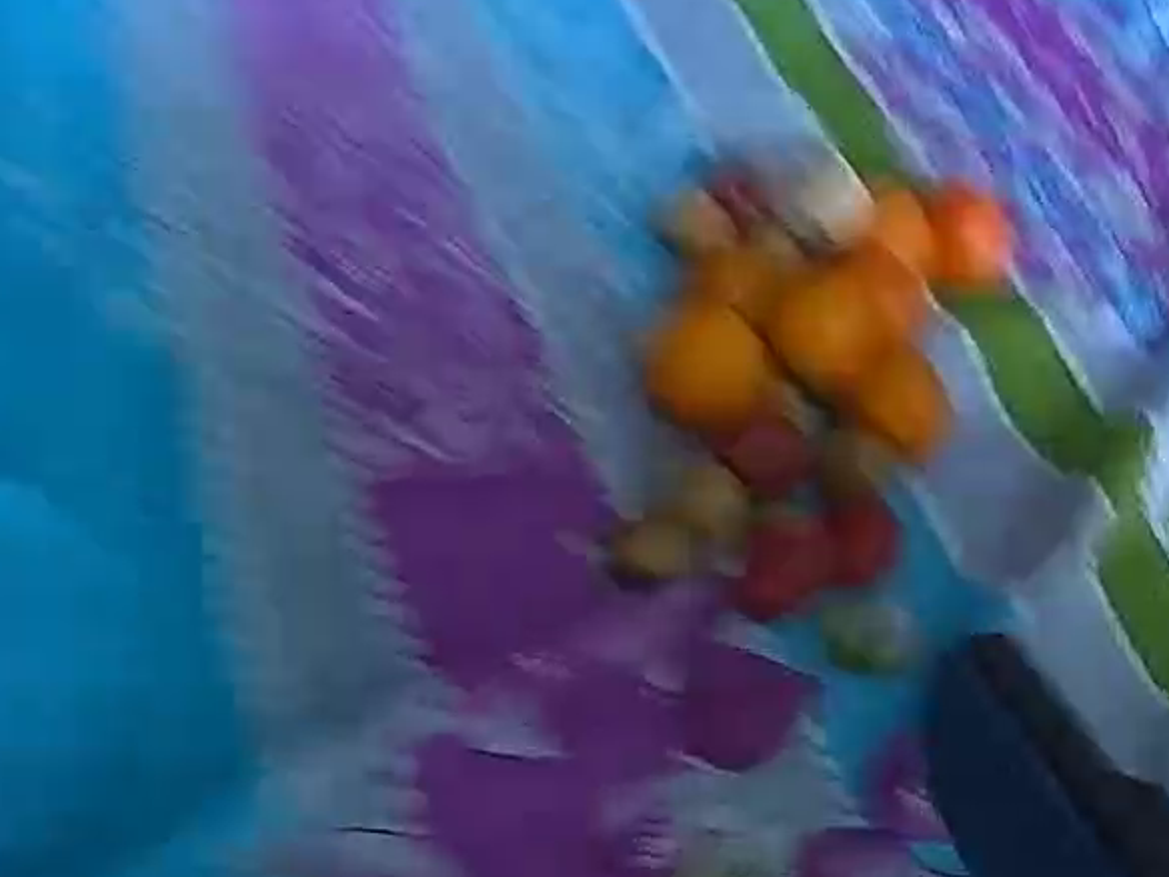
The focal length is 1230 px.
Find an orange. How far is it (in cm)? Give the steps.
Pixel: (709, 373)
Edge pixels: (663, 325), (752, 415)
Size in pixels = sqrt((752 - 663)^2 + (415 - 325)^2) = 127 px
Real size ≈ 3.9 cm
Depth = focal length * real size / size in pixels = 1230 * 3.9 / 127 = 37.8 cm
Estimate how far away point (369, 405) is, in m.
0.363
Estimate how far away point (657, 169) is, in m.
0.474
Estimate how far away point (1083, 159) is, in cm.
55.1
